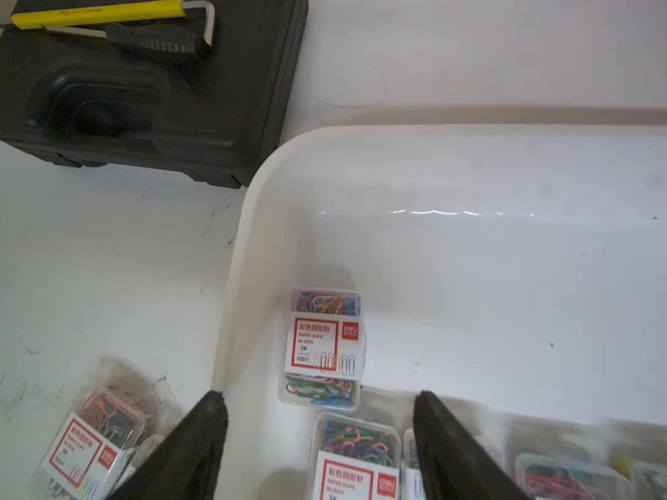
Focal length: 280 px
What's the distance from my viewpoint to pixel (314, 290)?
190 millimeters
Estimate the camera's range to pixel (413, 314).
199 millimeters
Figure out whether pixel (35, 153) or pixel (124, 453) is nearer the camera.
Pixel (124, 453)
I want to know how far pixel (336, 309) is from the camera.
184 millimeters
what is distance of pixel (396, 385) to the camera
192 millimeters
depth of pixel (532, 245)
200 millimeters
